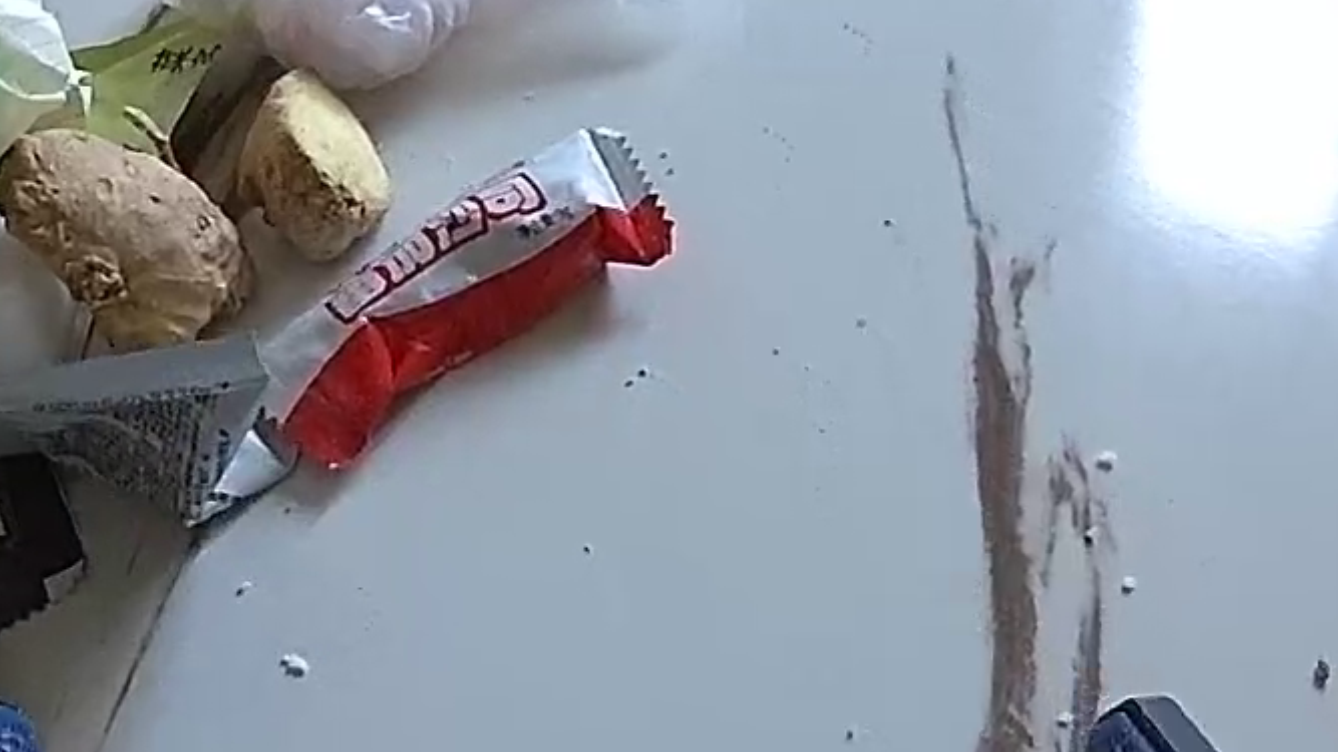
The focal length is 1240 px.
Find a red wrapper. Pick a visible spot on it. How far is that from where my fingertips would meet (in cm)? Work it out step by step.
Where the fingertips would meet: pixel (561, 697), depth ≈ 12.9 cm
Red wrapper: pixel (546, 227), depth ≈ 17.3 cm
Forward = object depth - fingertip depth = 17.3 - 12.9 = 4.4 cm
Right of the fingertips ≈ -0.2 cm
Down from the fingertips ≈ -5.5 cm
Distance = √(forward² + right² + down²) = √(4.4² + (-0.2)² + (-5.5)²) = 7.0 cm
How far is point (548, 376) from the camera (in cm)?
17.0
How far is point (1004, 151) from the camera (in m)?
0.182
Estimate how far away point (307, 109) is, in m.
0.199
